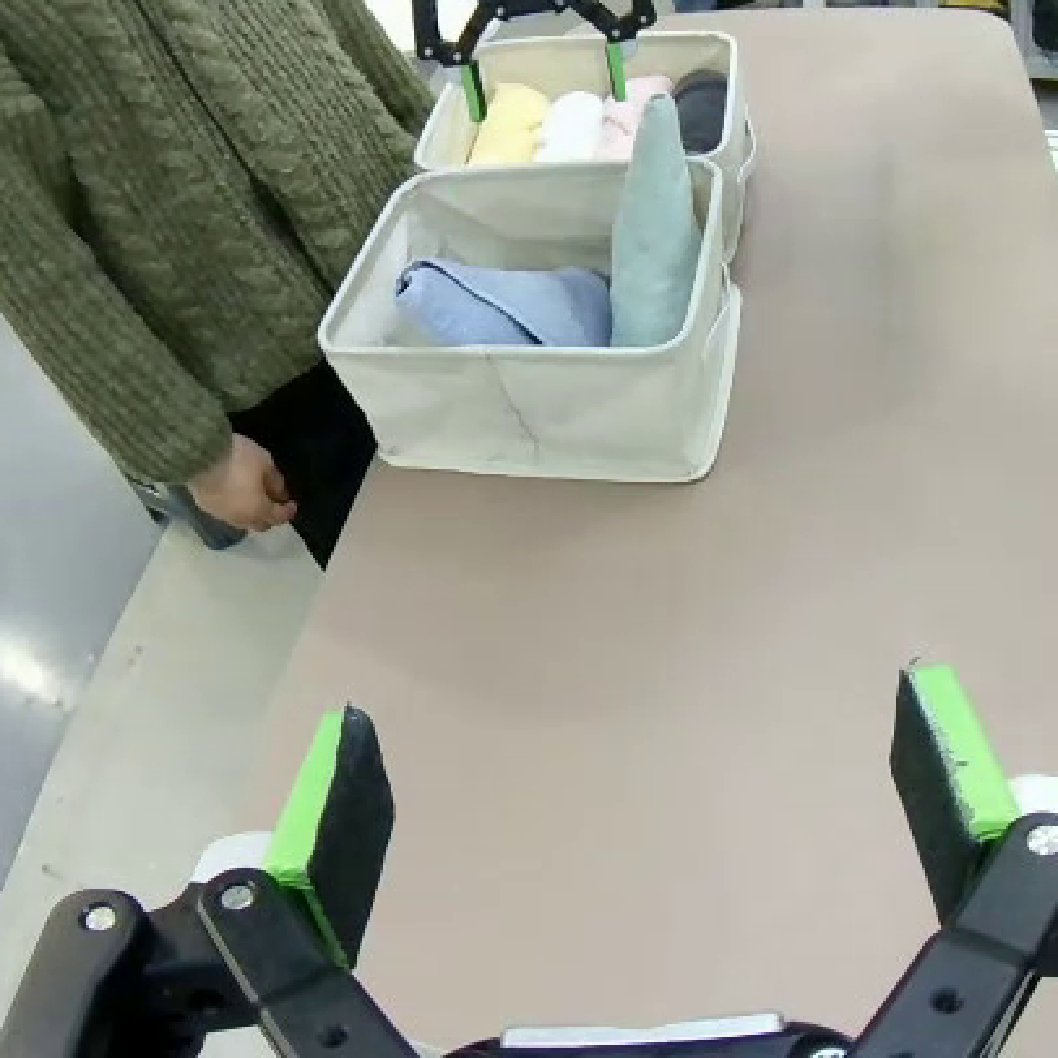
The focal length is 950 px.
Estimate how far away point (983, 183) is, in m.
0.832
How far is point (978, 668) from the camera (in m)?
0.551
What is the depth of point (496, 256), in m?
0.850
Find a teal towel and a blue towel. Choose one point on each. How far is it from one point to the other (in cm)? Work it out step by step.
Teal towel: pixel (655, 235), depth ≈ 67.5 cm
Blue towel: pixel (465, 303), depth ≈ 64.3 cm
Difference across the image ≈ 14.6 cm
Depth difference = 67.5 − 64.3 = 3.2 cm
Straight-line distance = √(difference across the image² + depth difference²) = √(14.6² + 3.2²) = 14.9 cm
